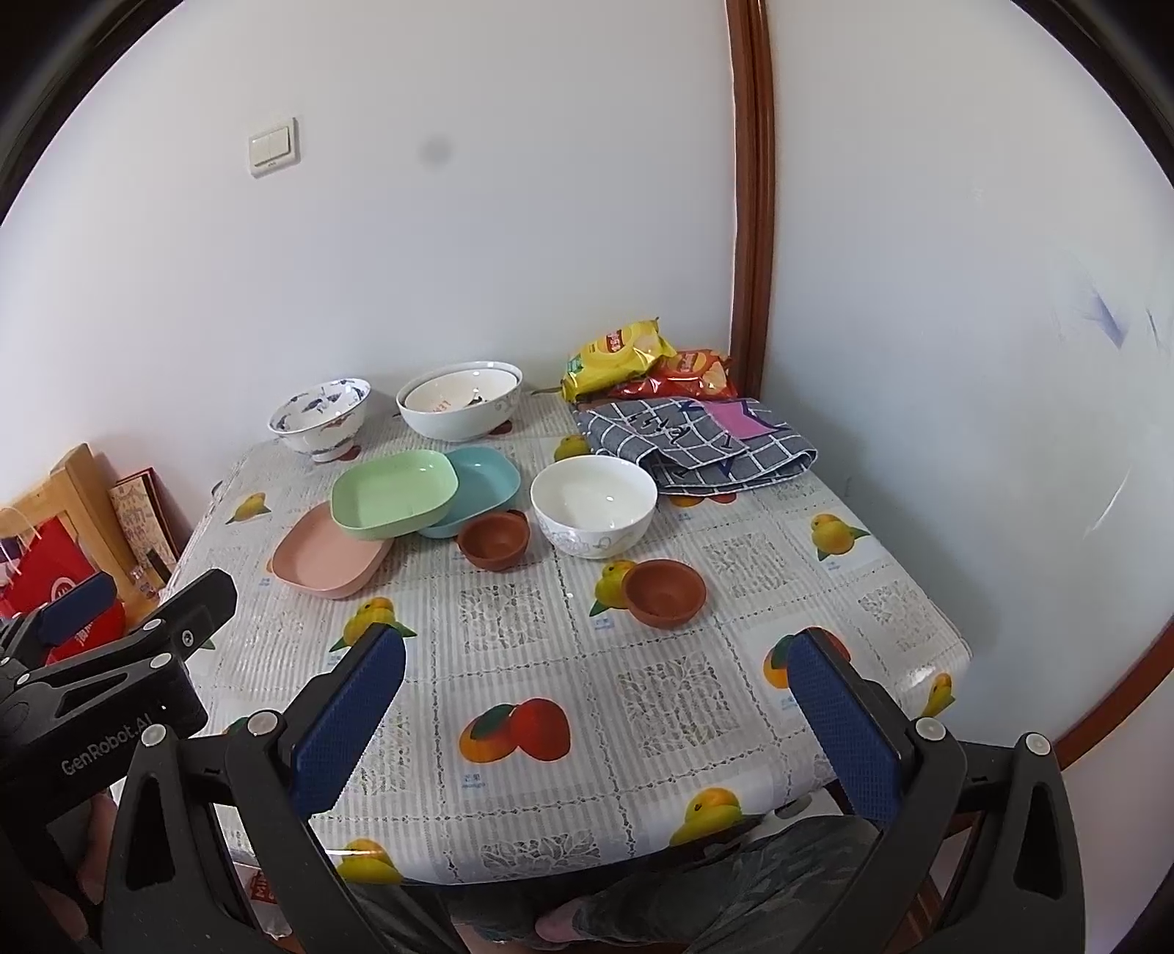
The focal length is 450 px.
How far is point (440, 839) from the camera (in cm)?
22.9
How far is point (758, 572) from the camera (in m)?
0.42
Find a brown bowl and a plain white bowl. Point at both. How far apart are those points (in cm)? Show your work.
Brown bowl: at (662, 591), depth ~ 39.6 cm
Plain white bowl: at (467, 382), depth ~ 71.6 cm
Offset in the image plane ~ 39.0 cm
Depth offset = 71.6 - 39.6 = 32.0 cm
Distance = sqrt(offset in the image plane**2 + depth offset**2) = sqrt(39.0**2 + 32.0**2) = 50.4 cm
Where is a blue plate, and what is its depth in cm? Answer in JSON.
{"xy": [486, 478], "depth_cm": 54.6}
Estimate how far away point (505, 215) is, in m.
0.62
